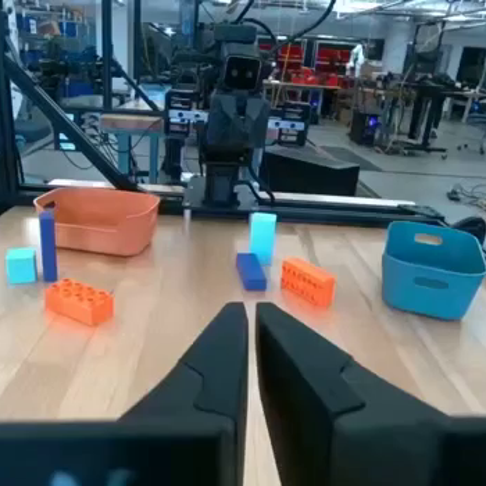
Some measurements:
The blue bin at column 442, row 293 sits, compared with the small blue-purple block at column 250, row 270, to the right in the photo.
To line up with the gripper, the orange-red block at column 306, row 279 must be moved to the left in this image.
